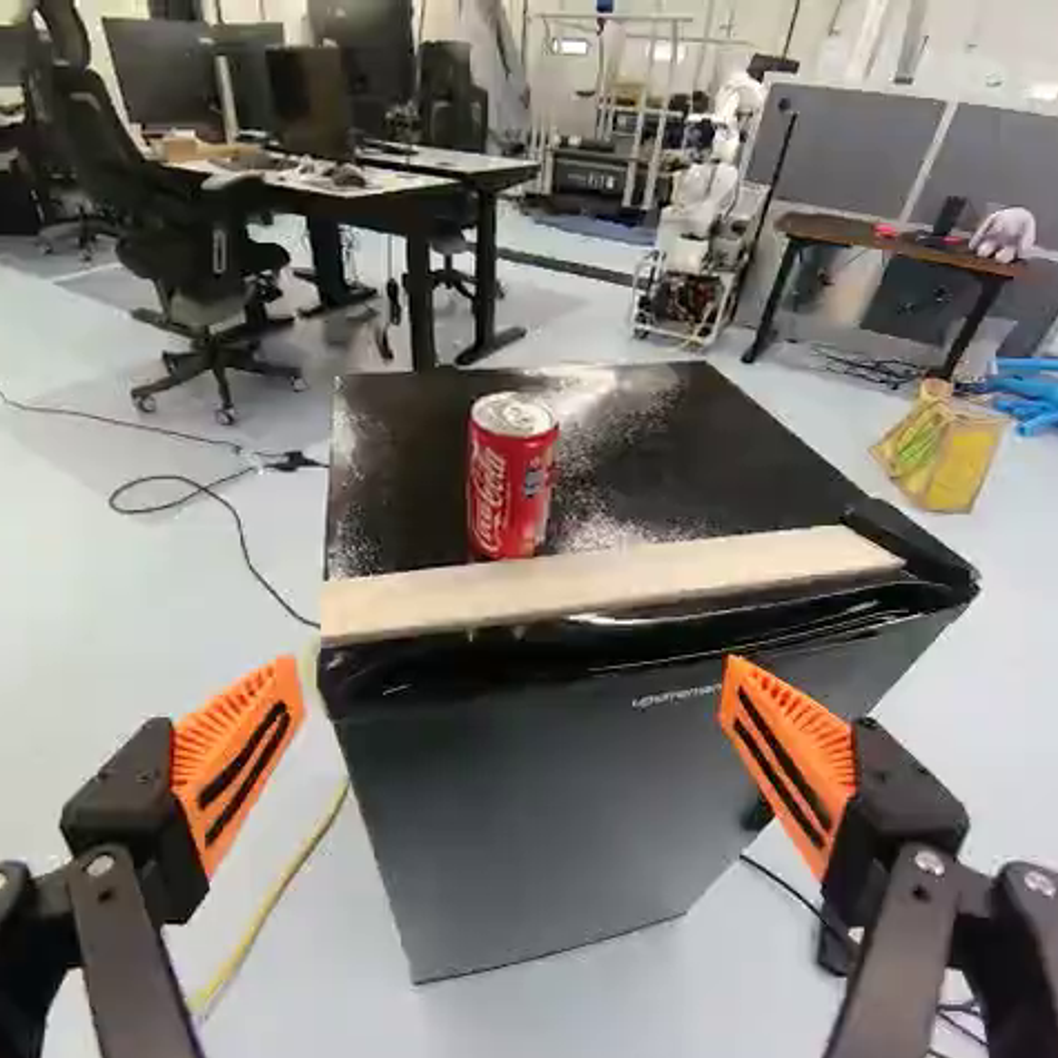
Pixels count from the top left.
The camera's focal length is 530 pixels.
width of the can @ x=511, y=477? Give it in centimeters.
roughly 6.0cm
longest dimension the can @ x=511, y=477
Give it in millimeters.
Roughly 118mm.
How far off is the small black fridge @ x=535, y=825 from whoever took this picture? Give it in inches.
Looks like 19.2in.
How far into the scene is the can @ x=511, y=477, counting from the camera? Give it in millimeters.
360mm, roughly.
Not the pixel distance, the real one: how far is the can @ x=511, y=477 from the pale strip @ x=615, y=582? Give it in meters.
Approximately 0.106m.
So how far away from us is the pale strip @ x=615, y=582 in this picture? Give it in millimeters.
Depth: 380mm.
